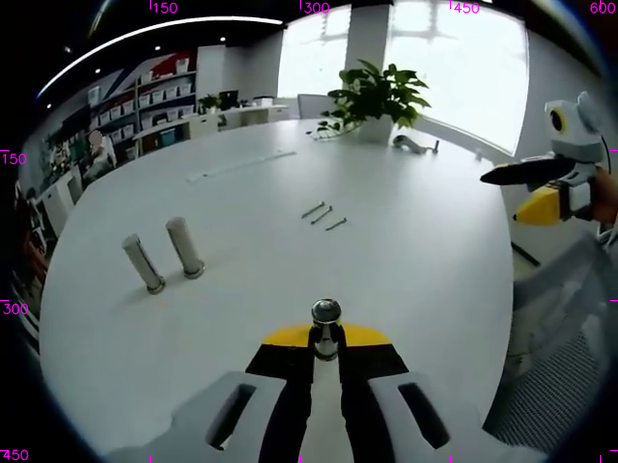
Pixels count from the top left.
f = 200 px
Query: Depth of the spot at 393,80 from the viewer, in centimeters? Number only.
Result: 61.8
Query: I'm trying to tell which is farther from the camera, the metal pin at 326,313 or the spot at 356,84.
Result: spot at 356,84
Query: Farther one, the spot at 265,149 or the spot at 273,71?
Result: spot at 273,71
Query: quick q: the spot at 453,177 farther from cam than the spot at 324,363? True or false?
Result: true
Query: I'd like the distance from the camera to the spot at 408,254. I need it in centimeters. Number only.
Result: 24.3
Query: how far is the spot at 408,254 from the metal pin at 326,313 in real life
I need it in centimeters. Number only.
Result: 18.4
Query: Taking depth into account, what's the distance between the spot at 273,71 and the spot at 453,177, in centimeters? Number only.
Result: 449.5
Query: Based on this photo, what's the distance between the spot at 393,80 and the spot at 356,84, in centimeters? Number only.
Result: 15.7
